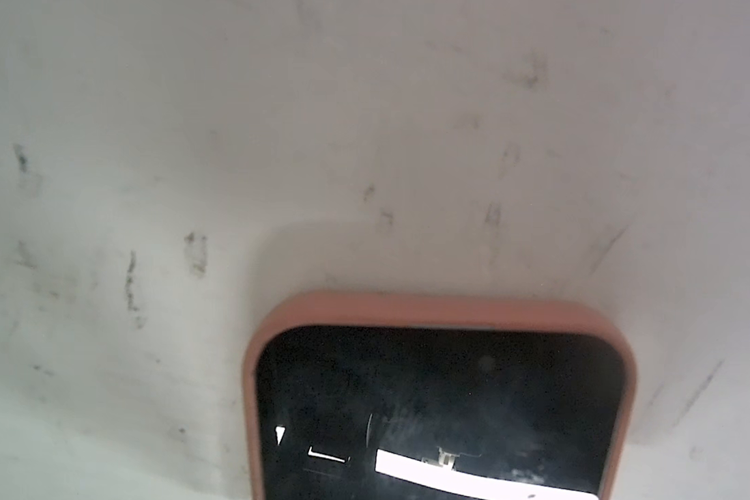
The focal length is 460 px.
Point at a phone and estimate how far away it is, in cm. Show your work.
Pixel: (439, 417)
Endpoints: (254, 497), (608, 497)
Span in pixels = 608 - 254 = 354 px
Physical span ≈ 7.6 cm
Depth = focal length × physical span / span in pixels = 460 × 7.6 / 354 = 9.9 cm
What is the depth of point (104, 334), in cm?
9.1
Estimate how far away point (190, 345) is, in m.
0.09
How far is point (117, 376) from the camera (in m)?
0.09
